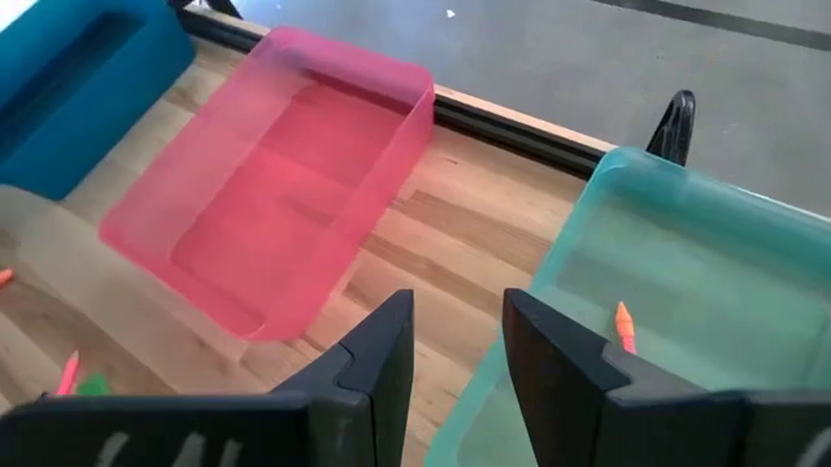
Estimate how far the teal-green bin at pixel 703,299 sits to the left or right of the gripper tips. A rough figure will do. Don't use digits. right one hundred ninety-four millimetres
From the fingertips, how far forward (along the gripper axis) is the teal-green bin at pixel 703,299? A rough figure will do. Don't use digits. one hundred seventy-five millimetres
